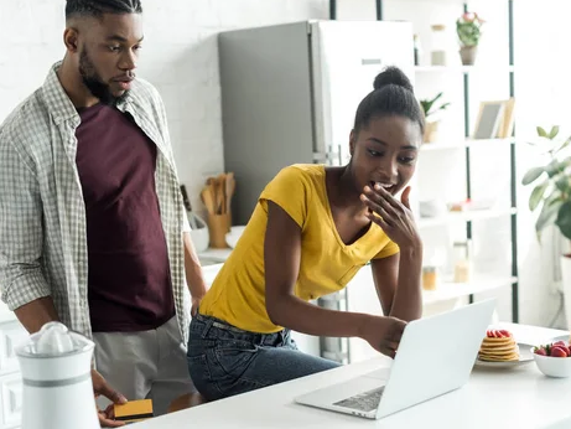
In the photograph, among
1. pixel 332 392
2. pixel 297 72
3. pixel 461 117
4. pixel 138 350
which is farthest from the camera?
pixel 461 117

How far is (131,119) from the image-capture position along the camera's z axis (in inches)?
98.7

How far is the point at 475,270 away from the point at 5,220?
146 inches

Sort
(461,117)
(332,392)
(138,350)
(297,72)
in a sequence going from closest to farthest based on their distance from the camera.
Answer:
(332,392)
(138,350)
(297,72)
(461,117)

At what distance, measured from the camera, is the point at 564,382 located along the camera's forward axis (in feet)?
6.79

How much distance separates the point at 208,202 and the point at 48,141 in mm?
1978

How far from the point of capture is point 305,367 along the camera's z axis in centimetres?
223

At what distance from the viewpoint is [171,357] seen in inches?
101

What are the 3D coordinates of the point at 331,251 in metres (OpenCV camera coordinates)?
(0.10, 0.08, 2.23)

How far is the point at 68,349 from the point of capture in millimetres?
1641

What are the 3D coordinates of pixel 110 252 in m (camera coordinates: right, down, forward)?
(-0.42, 0.09, 2.44)

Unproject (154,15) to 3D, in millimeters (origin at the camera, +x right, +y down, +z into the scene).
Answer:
(-531, -805, 4110)

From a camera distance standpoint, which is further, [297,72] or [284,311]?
[297,72]

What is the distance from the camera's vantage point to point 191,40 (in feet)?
13.9

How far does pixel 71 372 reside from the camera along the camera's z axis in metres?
1.63

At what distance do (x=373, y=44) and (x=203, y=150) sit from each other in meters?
0.85

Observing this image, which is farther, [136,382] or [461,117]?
[461,117]

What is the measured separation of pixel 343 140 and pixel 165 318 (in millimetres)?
1693

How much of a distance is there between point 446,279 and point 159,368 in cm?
303

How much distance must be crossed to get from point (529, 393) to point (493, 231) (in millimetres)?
3597

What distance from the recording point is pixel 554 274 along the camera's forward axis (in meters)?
6.00

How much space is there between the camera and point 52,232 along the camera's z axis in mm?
2337
